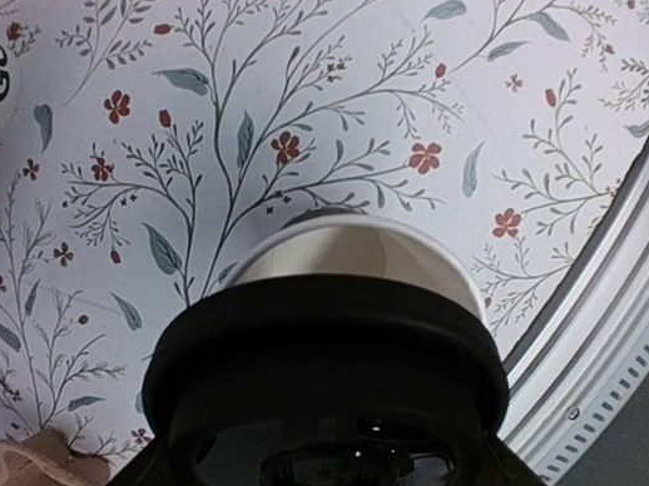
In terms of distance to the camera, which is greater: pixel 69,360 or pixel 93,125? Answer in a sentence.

My answer is pixel 69,360.

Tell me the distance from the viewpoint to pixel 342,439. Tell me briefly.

Depth: 7.2 cm.

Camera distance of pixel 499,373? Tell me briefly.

Somewhere near 7.9 cm.

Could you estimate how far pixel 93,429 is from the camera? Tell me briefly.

25.1 cm or so.

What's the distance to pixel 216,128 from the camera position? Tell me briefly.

Approximately 21.1 cm.

